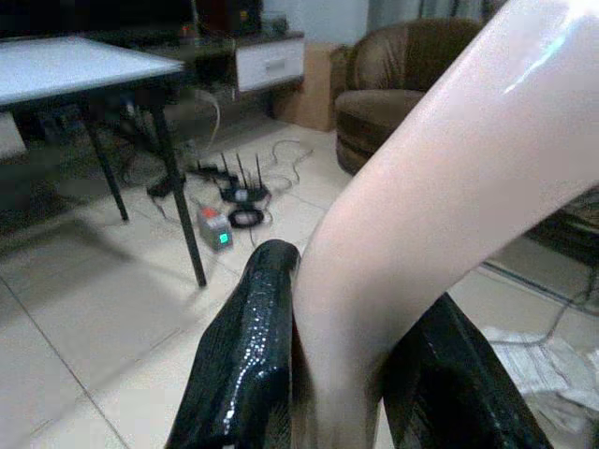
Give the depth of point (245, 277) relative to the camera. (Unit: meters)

Roughly 0.069 m

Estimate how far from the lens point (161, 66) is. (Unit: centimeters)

Roughly 79.9 cm

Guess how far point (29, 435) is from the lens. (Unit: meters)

Roughly 0.786 m

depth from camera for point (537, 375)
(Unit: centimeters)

Roughly 77.7 cm

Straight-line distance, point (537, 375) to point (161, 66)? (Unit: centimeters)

Roughly 100.9 cm

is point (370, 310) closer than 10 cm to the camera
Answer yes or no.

Yes

